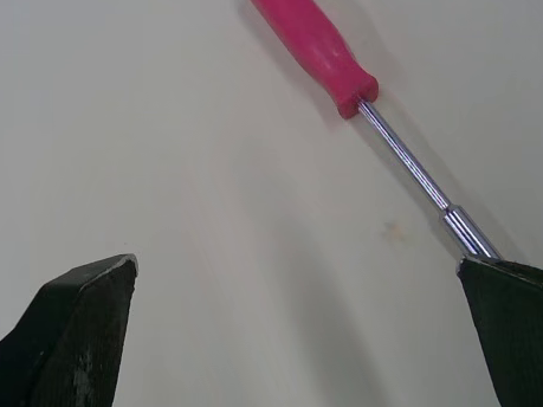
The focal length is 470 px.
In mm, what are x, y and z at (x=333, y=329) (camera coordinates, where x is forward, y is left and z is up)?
(182, -24, -50)

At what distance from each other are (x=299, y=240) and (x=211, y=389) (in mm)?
73

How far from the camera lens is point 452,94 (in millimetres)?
188

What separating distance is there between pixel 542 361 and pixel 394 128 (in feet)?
0.433

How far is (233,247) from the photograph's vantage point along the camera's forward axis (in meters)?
0.204

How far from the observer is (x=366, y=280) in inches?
7.17

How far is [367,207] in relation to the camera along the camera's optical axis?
0.619ft

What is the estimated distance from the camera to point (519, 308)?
0.080 metres

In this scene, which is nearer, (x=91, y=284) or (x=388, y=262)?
(x=91, y=284)

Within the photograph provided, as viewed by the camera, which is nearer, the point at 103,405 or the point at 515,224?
the point at 103,405

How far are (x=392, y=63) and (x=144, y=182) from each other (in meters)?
0.126

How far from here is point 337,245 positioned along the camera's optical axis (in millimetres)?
189

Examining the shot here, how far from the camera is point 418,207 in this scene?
0.182 m

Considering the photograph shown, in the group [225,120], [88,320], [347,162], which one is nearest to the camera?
[88,320]

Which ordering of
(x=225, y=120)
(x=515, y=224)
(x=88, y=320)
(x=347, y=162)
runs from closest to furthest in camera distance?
1. (x=88, y=320)
2. (x=515, y=224)
3. (x=347, y=162)
4. (x=225, y=120)

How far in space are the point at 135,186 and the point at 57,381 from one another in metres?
0.176

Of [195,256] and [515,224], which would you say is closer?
[515,224]

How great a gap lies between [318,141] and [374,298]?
70mm

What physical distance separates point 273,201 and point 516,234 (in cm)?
9.4

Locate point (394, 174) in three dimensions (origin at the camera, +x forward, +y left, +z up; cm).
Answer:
(18.8, -4.9, 1.1)

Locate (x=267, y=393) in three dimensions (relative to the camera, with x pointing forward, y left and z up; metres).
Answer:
(0.184, 0.001, -0.076)

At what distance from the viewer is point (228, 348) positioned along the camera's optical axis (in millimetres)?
193

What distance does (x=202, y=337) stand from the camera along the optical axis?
19.8 centimetres
